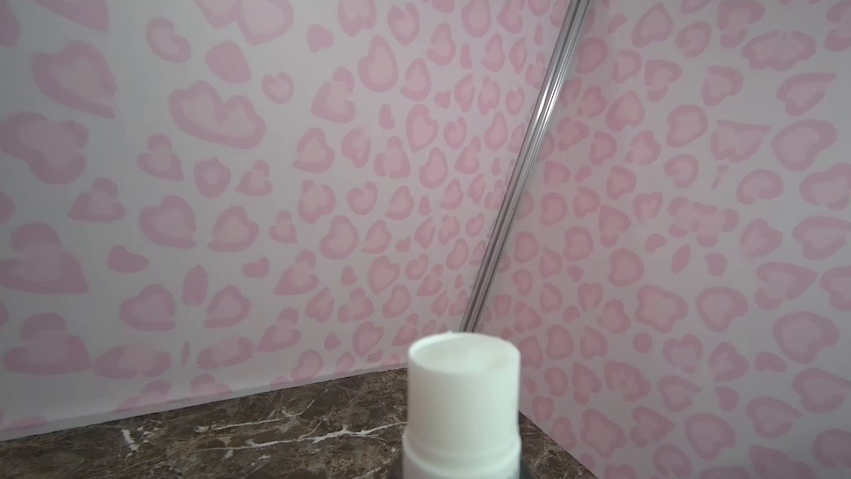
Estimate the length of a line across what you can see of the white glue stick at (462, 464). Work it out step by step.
Actual size: about 2.4 cm
Endpoints: (402, 464), (519, 464)
Apparent size = 519 - 402 = 117 px
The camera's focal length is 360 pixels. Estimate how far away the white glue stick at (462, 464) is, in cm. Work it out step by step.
Distance = focal length * actual size / apparent size = 360 * 2.4 / 117 = 7.4 cm
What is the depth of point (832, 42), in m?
0.548
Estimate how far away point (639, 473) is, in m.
0.686
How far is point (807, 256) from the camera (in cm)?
55.3
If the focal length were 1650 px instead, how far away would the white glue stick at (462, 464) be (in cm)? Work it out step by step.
Distance = focal length * actual size / apparent size = 1650 * 2.4 / 117 = 33.8 cm
